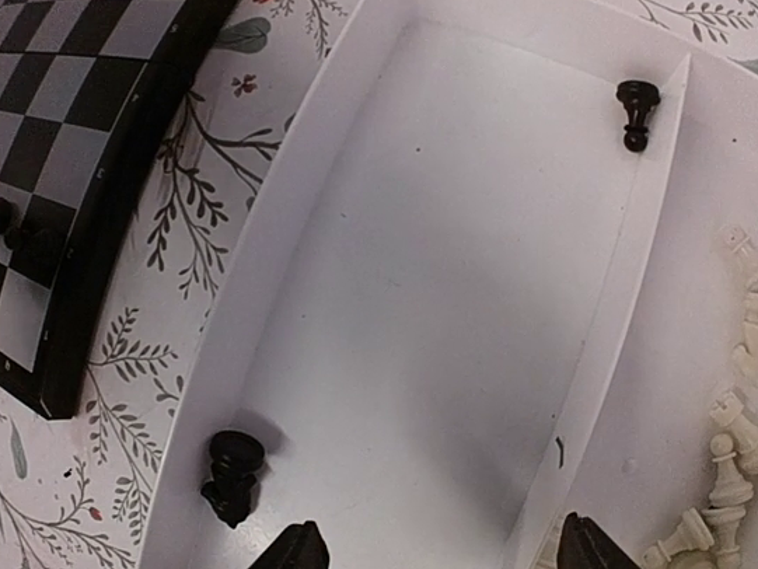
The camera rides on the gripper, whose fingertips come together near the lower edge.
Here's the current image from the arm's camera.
What's the planar correction from the current tool axis to the board at (95, 51)? [cm]
left 14.5, then up 12.0
What's the planar correction from the current tool axis to the white tray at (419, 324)? [cm]
left 0.5, then up 1.8
What's the planar correction from the current tool axis to the black pawn at (641, 97)? [cm]
right 7.1, then up 8.9
gripper pushed 3.5 cm where it points... still short of the white tray?
yes
Report the distance the board at (95, 51) lies ahead of the fingertips along the gripper's heading. [cm] Just the number.
12.0
Along the tool's pointing axis, how far past the tip is the black pawn at (641, 97)? [cm] Just the number.
9.7
